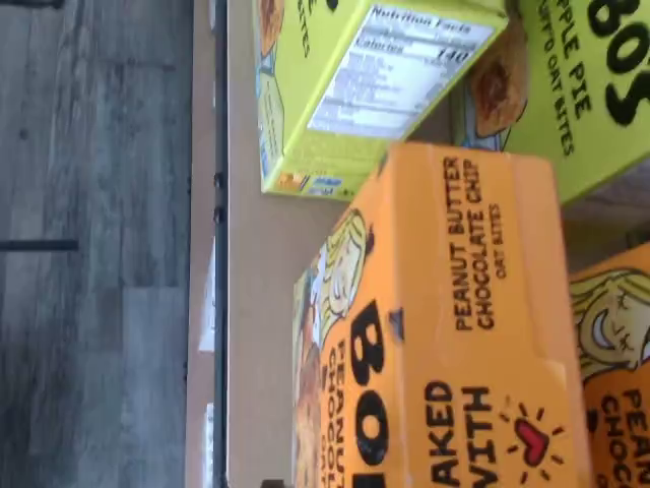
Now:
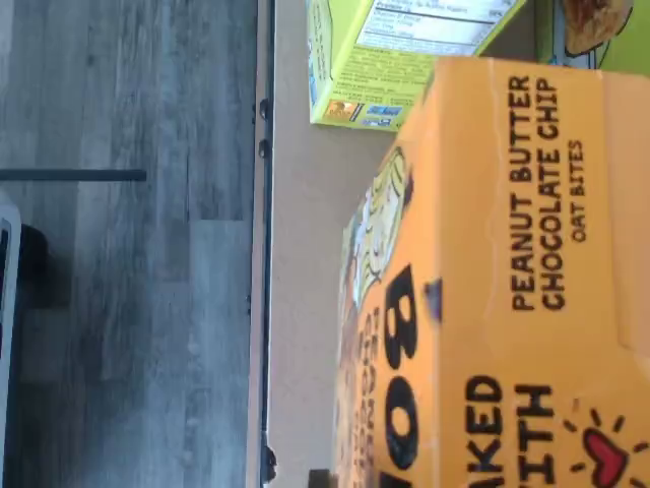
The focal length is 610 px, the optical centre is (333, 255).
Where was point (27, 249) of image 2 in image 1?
out of view
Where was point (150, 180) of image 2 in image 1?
[83, 250]
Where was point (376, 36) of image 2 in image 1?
[323, 121]
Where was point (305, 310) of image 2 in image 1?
[261, 358]
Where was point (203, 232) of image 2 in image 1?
[137, 299]
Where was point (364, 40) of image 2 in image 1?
[312, 124]
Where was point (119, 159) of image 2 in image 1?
[51, 229]
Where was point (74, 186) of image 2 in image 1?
[4, 257]
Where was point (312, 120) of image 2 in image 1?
[263, 189]
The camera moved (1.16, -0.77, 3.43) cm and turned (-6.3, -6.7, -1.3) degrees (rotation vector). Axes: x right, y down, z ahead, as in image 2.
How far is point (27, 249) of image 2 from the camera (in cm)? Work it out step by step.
Match in image 1: out of view, so can't triangulate
Depth: about 82.5 cm
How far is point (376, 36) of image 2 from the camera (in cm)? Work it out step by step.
Match in image 1: (323, 121)
Lens distortion: small
Without the rotation = (323, 121) rotated by (6.3, 6.7, 1.3) degrees = (399, 48)
Shift in x = 399 - 376 = 23 px
Pixels from centre = 399 - 333 = 66 px
Depth = (focal length * move right - pixels from centre * move ahead) / shift = (610 * 1.16 - 66 * 3.43) / 23 = (707.6 - 226.38) / 23 = 481.22 / 23 = 20.9 cm
